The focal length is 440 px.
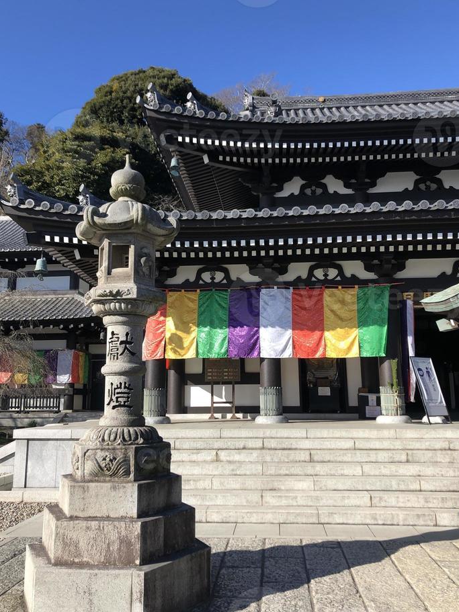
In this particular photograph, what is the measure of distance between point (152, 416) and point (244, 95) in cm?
1047

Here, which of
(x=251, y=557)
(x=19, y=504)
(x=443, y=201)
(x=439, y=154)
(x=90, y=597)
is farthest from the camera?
(x=439, y=154)

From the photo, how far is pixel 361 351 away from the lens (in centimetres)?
1064

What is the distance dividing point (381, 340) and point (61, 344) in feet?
49.9

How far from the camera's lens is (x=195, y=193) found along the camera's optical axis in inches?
582

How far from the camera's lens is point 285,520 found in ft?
20.8

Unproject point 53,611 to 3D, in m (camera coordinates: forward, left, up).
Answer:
(3.57, 1.42, -2.47)

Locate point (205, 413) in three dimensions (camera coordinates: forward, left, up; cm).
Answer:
(1259, 67, -305)

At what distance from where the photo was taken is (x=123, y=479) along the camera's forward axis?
4022 mm

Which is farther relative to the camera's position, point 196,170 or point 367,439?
point 196,170

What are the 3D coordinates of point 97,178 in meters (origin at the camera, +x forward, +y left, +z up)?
(28.54, 8.53, 8.23)

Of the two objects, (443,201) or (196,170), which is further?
(196,170)

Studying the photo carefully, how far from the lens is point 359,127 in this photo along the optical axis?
436 inches

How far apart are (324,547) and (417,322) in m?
12.2

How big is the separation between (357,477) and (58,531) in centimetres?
512

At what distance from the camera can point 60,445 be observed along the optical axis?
8.40 metres

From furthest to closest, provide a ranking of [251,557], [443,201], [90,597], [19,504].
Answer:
[443,201] → [19,504] → [251,557] → [90,597]

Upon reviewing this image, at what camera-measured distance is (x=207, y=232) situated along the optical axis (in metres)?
10.3

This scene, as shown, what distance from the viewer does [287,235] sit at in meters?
10.3

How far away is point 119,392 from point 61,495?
3.64ft

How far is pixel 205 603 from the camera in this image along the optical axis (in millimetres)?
3959

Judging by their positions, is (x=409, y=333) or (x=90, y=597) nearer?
(x=90, y=597)

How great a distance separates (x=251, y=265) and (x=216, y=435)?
4.59 m
